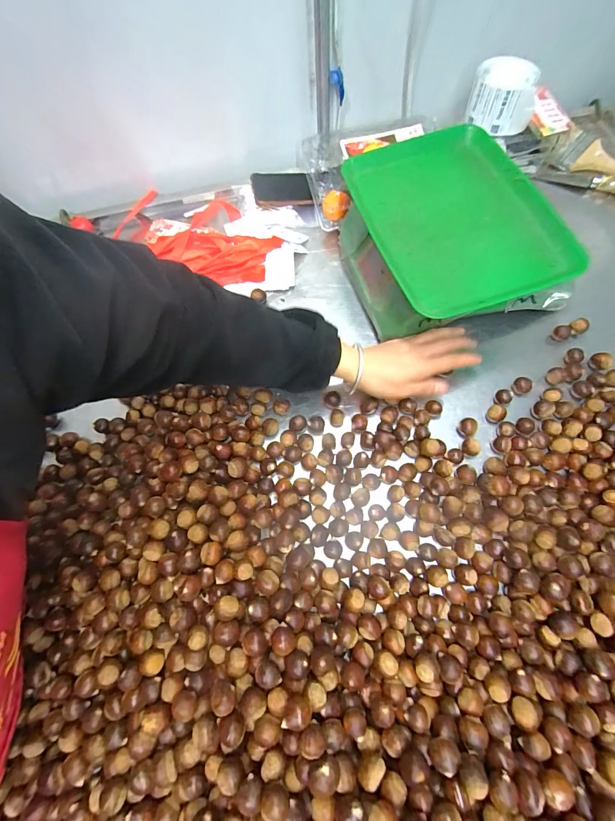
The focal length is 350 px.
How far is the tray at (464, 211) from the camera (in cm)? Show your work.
Edge pixels: (380, 256), (542, 194)
True size ≈ 22.4 cm
Apparent size = sqrt((542 - 380)^2 + (256 - 194)^2) = 173 px
Depth = focal length * true size / apparent size = 350 * 22.4 / 173 = 45.3 cm
